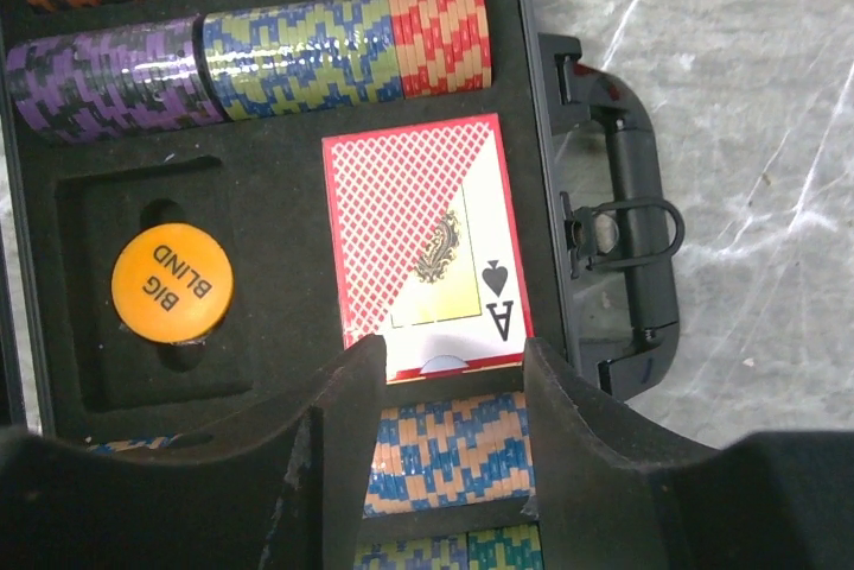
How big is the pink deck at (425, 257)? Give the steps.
Actual size ~ 9.2 cm
Endpoints: (406, 125), (443, 376)
Size in pixels = sqrt((443 - 406)**2 + (376 - 125)**2) = 254 px
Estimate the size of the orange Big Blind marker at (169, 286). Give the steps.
Actual size ~ 4.9 cm
Endpoints: (128, 328), (215, 241)
Size in pixels = sqrt((215 - 128)**2 + (328 - 241)**2) = 123 px
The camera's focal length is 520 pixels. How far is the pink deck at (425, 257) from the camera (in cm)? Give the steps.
Distance from the camera = focal length * actual size / size in pixels = 520 * 9.2 / 254 = 18.8 cm
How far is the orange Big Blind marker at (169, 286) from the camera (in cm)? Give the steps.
Distance from the camera = focal length * actual size / size in pixels = 520 * 4.9 / 123 = 20.7 cm
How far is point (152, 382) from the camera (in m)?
0.208
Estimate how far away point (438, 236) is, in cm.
18.7
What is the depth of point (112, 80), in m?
0.179
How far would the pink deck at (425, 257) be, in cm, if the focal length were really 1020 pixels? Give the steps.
Distance from the camera = focal length * actual size / size in pixels = 1020 * 9.2 / 254 = 36.9 cm
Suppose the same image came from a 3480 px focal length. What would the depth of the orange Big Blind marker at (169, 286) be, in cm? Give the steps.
Distance from the camera = focal length * actual size / size in pixels = 3480 * 4.9 / 123 = 138.6 cm
